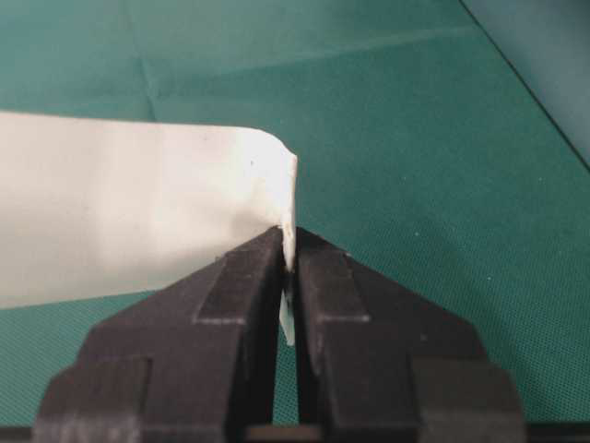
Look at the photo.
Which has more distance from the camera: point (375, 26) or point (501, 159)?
point (375, 26)
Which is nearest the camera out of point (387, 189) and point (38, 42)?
point (387, 189)
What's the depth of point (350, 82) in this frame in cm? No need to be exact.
26 cm
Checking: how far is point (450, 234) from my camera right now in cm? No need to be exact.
22 cm
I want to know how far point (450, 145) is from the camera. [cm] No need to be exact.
25 cm
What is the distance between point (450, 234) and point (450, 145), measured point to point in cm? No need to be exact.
4 cm
